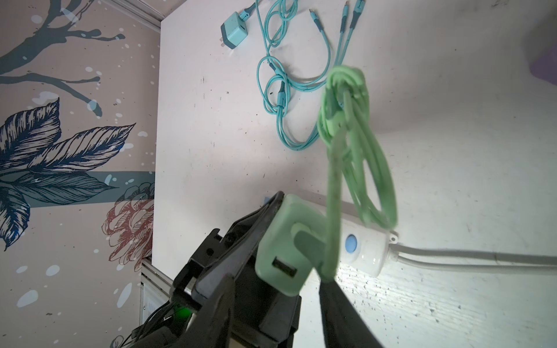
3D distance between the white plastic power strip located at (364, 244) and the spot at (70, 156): 0.701 m
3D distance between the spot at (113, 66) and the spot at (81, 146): 0.230 m
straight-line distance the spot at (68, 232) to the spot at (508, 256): 0.828 m
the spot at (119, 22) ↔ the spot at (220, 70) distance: 0.413 m
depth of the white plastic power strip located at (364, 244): 0.228 m
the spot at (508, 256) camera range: 0.182 m
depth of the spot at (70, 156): 0.501 m
